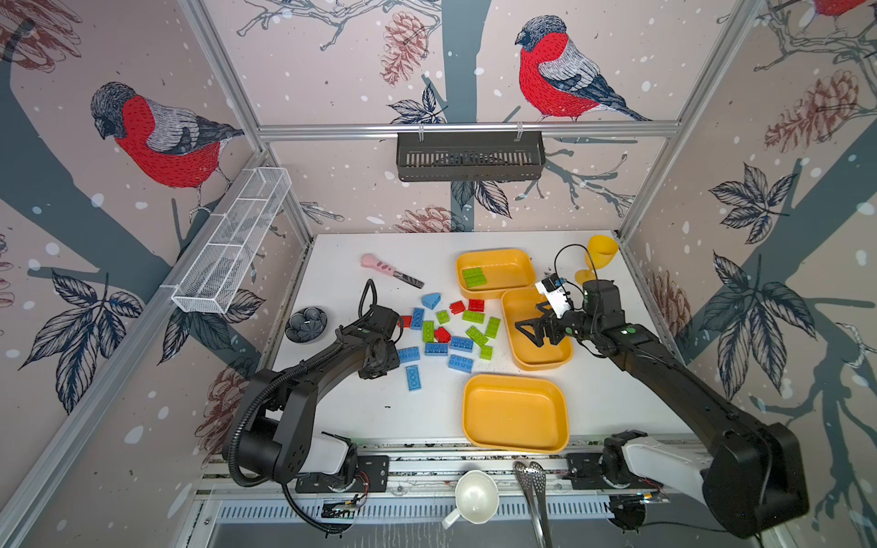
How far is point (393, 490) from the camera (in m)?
0.73
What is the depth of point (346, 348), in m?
0.59
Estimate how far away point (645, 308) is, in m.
1.04
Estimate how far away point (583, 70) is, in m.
0.88
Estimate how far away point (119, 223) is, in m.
0.58
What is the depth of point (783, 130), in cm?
66.0
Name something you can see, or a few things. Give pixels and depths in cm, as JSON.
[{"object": "blue brick bottom vertical", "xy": [413, 374], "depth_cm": 89.9}, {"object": "blue brick", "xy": [457, 362], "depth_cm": 91.0}, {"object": "green brick", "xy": [493, 324], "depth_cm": 100.2}, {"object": "red tall brick", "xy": [442, 336], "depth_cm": 95.7}, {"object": "green brick diagonal", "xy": [473, 332], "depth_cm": 98.2}, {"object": "blue brick", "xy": [457, 343], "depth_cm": 94.9}]
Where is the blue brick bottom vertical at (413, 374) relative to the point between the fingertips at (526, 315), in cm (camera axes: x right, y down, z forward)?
-29.0, 17.0, 7.6
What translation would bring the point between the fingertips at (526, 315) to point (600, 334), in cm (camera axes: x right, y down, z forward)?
9.5, 0.6, -19.3
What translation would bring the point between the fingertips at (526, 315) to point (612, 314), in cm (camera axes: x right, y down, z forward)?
12.3, -3.1, -18.2
